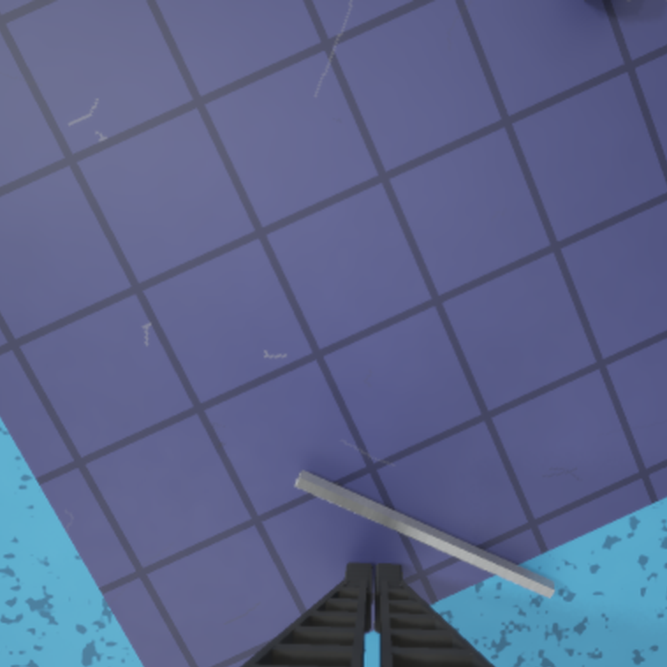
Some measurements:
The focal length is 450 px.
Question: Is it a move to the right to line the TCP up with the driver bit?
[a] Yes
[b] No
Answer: a

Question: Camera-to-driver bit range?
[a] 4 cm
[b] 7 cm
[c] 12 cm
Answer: c

